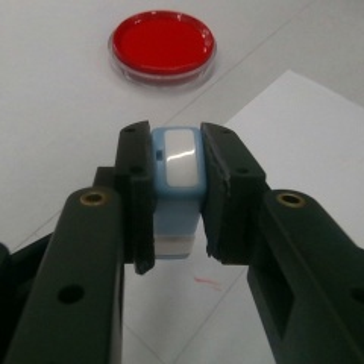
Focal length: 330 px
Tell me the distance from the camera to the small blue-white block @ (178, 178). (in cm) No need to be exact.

About 10 cm.

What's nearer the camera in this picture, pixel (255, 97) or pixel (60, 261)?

pixel (60, 261)

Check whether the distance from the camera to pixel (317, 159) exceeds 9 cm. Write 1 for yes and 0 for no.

1

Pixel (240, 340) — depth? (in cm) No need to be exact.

Close to 15 cm.

